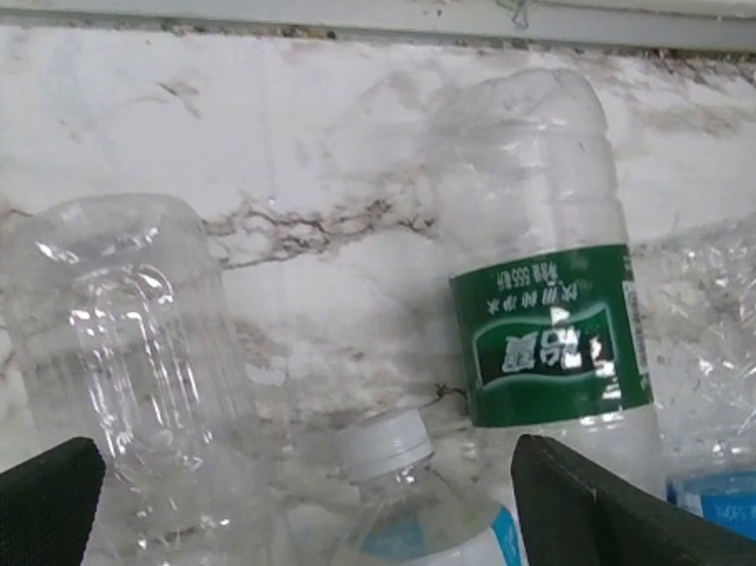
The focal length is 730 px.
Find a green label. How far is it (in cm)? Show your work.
Position in the image: (548, 306)
Edge pixels: (463, 351), (638, 324)
Size in the image = sqrt((638 - 463)^2 + (351 - 324)^2) = 177 px
Physical size: about 5.8 cm
Depth = focal length * physical size / size in the image = 730 * 5.8 / 177 = 23.9 cm
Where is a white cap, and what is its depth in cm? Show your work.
Position in the image: (384, 443)
Edge pixels: (338, 459), (425, 430)
Size in the image = sqrt((425 - 338)^2 + (459 - 430)^2) = 92 px
Physical size: about 3.0 cm
Depth = focal length * physical size / size in the image = 730 * 3.0 / 92 = 23.8 cm
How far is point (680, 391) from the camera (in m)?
0.312
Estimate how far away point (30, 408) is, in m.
0.242
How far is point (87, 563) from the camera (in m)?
0.242
